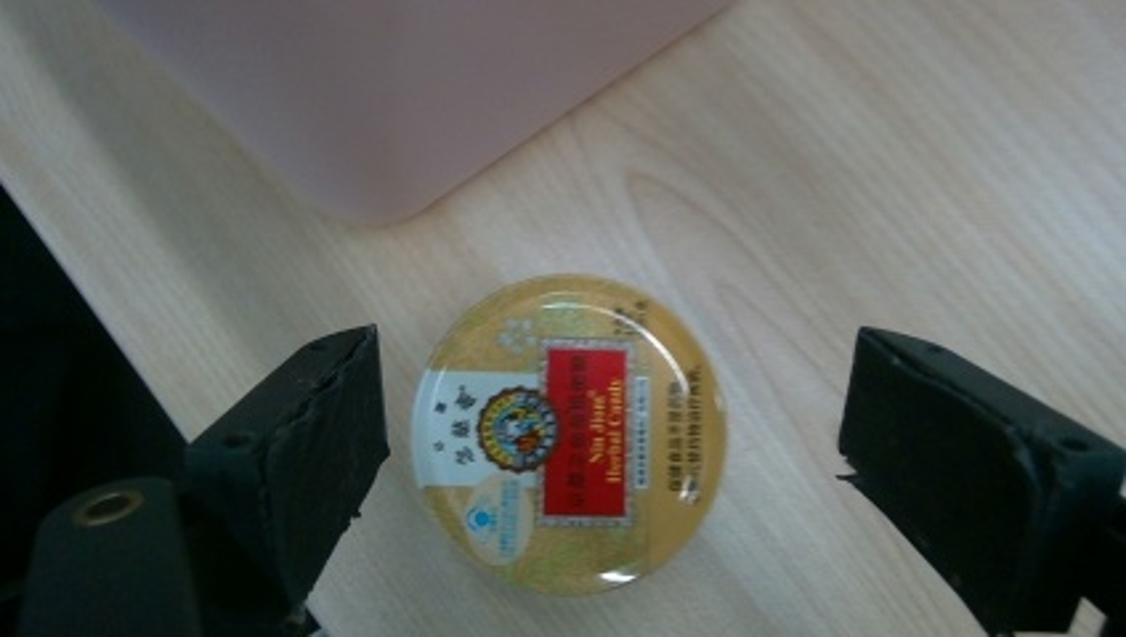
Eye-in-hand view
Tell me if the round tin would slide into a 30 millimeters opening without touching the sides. no
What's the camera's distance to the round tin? Around 126 millimeters.
